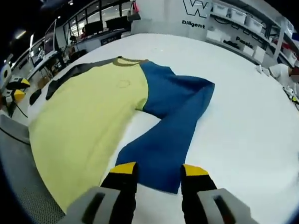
<question>Who is nearer to the camera, the spot at pixel [138, 185] or the spot at pixel [161, 114]? Answer in JSON.</question>
<answer>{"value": "spot at pixel [138, 185]"}</answer>
<question>If I'm looking through this camera, how far away is the white table at [241, 106]? Report lengths in cm. Answer in JSON.</question>
<answer>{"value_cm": 18.5}</answer>
<question>Can you tell how far the spot at pixel [157, 67] is from the camera? Report lengths in cm. Answer in JSON.</question>
<answer>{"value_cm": 27.8}</answer>
<question>If I'm looking through this camera, how far away is the shirt at [86, 111]? Report lengths in cm. Answer in JSON.</question>
<answer>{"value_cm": 19.3}</answer>
<question>Distance of the spot at pixel [76, 168] from the lens? Report lengths in cm. Answer in JSON.</question>
<answer>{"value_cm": 11.8}</answer>
<question>what is distance of the spot at pixel [122, 76] to the camera
Report lengths in cm. Answer in JSON.</question>
<answer>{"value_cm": 26.4}</answer>
<question>Let me know the depth of the spot at pixel [132, 45]. Report lengths in cm. Answer in JSON.</question>
<answer>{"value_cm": 50.6}</answer>
<question>Find the distance between the spot at pixel [182, 48] and the camera. Report lengths in cm. Answer in JSON.</question>
<answer>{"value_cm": 46.0}</answer>
